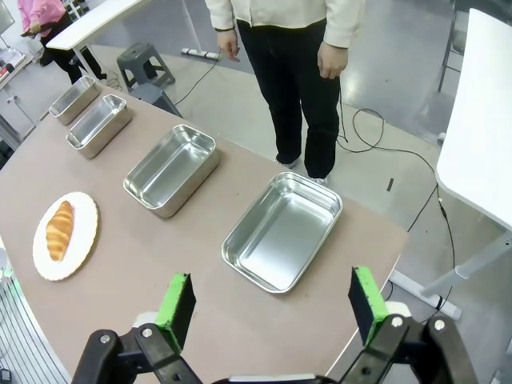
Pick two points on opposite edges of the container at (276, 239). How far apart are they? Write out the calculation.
Actual span ≈ 13.1 cm
Edges: (250, 207), (316, 252)
Span in the image = √((316 − 250)² + (252 − 207)²) = 80 px
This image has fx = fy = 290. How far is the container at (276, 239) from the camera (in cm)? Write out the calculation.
Distance = focal length × actual span ÷ span in the image = 290 × 13.1 ÷ 80 = 47.5 cm
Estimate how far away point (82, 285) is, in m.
0.498
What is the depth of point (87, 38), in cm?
124.7
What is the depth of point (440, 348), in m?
0.073
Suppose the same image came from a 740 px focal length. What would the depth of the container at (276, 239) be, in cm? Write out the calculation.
Distance = focal length × actual span ÷ span in the image = 740 × 13.1 ÷ 80 = 121.2 cm
